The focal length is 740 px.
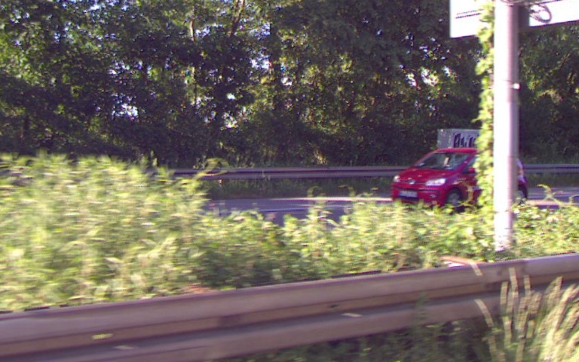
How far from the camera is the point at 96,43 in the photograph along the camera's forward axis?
21.8 metres

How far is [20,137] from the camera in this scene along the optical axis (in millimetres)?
20616

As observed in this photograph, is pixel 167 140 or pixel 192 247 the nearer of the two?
pixel 192 247

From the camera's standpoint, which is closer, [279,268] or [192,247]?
[192,247]

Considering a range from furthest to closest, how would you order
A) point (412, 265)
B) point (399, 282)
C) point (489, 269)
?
point (412, 265) → point (489, 269) → point (399, 282)

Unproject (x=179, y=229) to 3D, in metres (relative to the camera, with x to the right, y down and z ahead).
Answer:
(-0.57, 0.24, 3.82)

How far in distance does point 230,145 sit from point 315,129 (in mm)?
3598

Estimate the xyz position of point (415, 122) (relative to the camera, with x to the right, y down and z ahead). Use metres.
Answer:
(4.64, -2.17, 29.64)

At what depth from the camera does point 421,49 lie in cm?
2620

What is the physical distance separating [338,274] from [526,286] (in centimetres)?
115

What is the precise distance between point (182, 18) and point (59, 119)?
7.51 m

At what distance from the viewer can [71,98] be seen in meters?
21.0

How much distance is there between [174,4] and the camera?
21452 millimetres

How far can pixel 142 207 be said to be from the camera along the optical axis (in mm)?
3898

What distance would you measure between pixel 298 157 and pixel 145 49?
21.3ft

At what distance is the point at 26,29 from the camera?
19008 millimetres

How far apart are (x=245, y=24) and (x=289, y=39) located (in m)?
1.97

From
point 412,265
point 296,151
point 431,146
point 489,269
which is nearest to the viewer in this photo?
point 489,269

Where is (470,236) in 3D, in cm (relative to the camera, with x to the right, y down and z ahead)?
(117, 34, 533)

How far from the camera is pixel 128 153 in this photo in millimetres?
22475

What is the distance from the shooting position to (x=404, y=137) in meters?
29.3

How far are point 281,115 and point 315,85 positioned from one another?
6378mm

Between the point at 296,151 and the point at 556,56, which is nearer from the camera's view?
the point at 296,151
